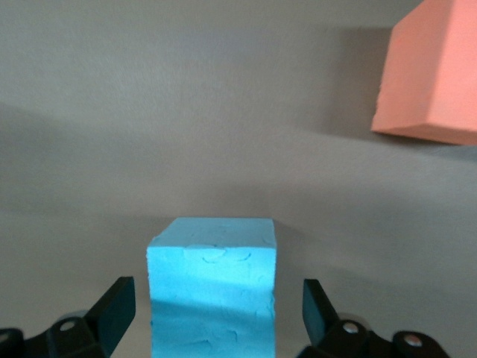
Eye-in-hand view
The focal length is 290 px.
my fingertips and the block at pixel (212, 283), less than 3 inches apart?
yes
